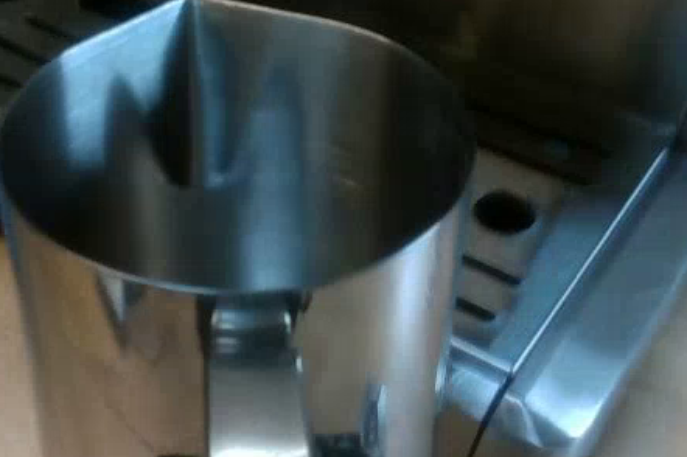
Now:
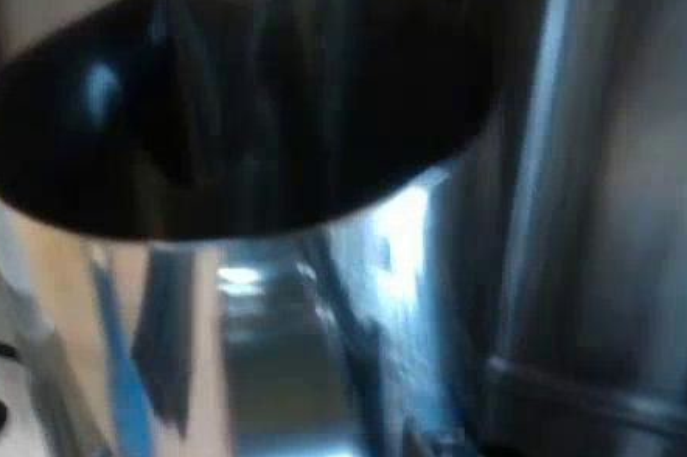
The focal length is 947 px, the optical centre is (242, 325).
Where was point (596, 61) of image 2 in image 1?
out of view
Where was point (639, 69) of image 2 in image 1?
out of view
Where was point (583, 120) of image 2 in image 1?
out of view
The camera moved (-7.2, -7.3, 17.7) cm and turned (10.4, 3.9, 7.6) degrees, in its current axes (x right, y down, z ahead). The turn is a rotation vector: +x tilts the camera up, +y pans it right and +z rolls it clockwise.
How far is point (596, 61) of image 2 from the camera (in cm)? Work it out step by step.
Same point in image 1: out of view, so can't triangulate
Estimated depth ≈ 16.9 cm
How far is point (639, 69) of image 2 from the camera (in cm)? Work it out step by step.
Same point in image 1: out of view, so can't triangulate
Estimated depth ≈ 16.6 cm
